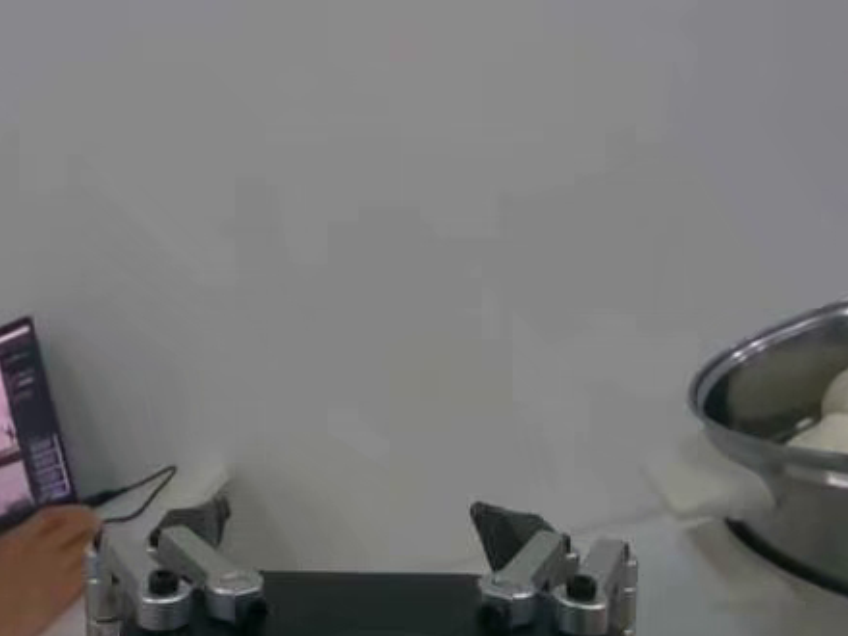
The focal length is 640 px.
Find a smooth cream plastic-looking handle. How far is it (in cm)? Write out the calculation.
Location: (706, 486)
Opposite edges: (669, 511), (739, 467)
Size in pixels = √((739 − 669)² + (511 − 467)²) = 83 px
Physical size ≈ 4.5 cm
Depth = focal length × physical size / size in pixels = 640 × 4.5 / 83 = 34.7 cm
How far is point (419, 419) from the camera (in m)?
0.72
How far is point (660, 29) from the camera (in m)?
0.60
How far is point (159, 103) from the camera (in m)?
0.73
